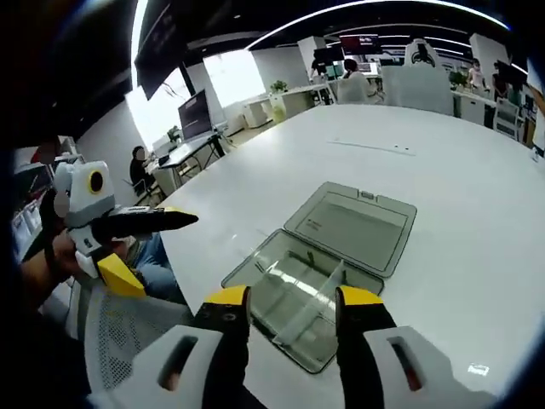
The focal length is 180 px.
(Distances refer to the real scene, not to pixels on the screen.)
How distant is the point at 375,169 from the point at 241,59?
5519 millimetres

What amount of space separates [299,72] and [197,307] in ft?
21.796

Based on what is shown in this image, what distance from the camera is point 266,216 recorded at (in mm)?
362

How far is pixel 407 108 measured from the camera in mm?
733

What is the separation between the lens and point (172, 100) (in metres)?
2.942

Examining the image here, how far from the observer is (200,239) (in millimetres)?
366

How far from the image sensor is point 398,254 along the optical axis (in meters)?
0.175

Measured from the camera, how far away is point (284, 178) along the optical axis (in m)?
0.457

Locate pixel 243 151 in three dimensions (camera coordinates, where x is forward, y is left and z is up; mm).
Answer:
(755, 195, 254)

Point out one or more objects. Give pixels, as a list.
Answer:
- thin transparent divider plate (317, 300)
- big white round table (477, 213)

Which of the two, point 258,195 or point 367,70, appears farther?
point 367,70

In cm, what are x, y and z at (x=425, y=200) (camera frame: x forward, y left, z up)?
(26.2, -25.4, 1.4)

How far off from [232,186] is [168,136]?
2.509 meters

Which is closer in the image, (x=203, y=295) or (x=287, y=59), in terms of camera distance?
(x=203, y=295)

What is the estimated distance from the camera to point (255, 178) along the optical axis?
1.656 feet

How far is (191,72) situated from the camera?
120.40 inches

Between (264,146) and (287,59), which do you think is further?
(287,59)

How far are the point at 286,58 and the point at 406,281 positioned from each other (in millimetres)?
6557
